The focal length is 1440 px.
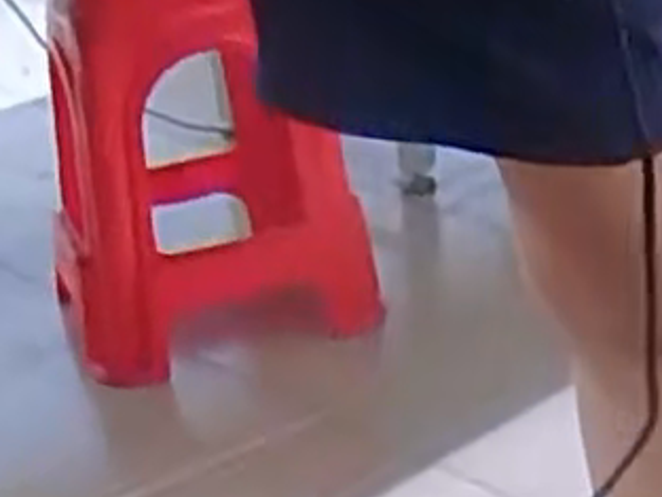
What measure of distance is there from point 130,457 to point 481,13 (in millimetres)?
1171

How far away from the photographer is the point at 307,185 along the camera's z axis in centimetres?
170.2

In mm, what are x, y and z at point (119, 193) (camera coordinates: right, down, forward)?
(-236, -61, 1598)

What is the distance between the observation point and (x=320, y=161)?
1.681 metres

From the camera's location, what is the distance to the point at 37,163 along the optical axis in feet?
7.442

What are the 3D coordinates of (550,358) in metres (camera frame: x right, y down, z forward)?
(0.318, 0.160, 2.107)

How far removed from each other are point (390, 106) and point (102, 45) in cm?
97.2

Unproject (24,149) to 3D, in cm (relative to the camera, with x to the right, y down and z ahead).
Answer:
(-48.3, -15.6, 225.5)

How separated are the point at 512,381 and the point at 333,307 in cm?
50.2

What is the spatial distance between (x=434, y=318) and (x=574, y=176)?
1453mm

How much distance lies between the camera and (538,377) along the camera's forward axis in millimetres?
2101

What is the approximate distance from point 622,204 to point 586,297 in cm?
6.1

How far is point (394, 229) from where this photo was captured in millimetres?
2121

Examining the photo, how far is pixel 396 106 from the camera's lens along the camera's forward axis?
25.73 inches

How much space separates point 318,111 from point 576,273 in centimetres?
15.5

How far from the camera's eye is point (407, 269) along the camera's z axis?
2.125 m

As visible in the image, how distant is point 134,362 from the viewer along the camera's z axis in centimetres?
162.6

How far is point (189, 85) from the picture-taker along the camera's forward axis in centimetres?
226.0
